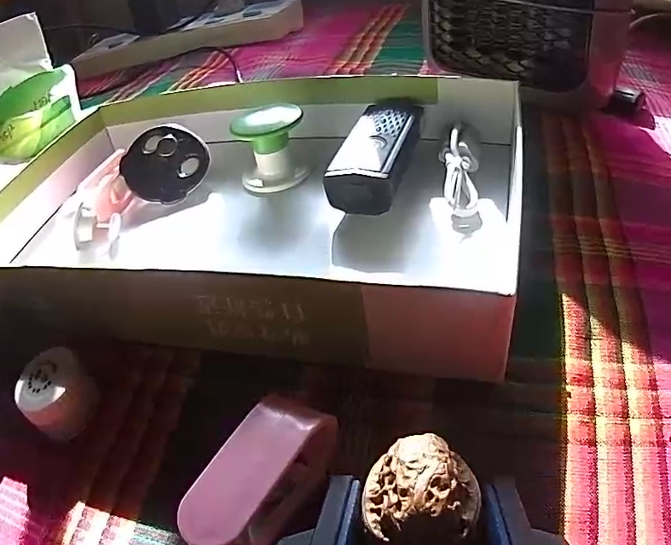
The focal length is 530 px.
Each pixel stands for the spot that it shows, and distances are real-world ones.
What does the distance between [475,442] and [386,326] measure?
0.039 meters

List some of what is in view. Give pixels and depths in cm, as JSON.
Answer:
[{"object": "pink clip", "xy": [257, 487], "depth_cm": 10.8}, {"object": "white round cap", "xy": [49, 385], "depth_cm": 14.8}, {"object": "grey fan heater", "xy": [530, 2], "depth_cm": 23.2}, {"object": "shallow white box", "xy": [429, 332], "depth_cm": 13.5}]

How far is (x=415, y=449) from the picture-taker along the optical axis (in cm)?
10.6

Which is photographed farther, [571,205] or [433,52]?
[433,52]

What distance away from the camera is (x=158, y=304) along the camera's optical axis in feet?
0.514

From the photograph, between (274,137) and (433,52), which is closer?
(274,137)

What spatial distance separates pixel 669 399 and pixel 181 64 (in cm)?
46.5

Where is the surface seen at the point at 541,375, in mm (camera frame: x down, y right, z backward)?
(29, 60, -143)

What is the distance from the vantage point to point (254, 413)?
126 mm

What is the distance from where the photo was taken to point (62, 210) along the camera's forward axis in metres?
0.267

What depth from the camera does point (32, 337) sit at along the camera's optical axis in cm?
19.0

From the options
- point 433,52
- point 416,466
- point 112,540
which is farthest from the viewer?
point 433,52

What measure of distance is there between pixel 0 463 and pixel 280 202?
15.6 centimetres

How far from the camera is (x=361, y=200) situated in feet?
0.669

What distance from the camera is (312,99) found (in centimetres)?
25.7

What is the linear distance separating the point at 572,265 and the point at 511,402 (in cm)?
6.5

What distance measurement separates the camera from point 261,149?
231mm

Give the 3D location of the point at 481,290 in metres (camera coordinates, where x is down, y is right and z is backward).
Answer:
(0.004, 0.034, -0.120)
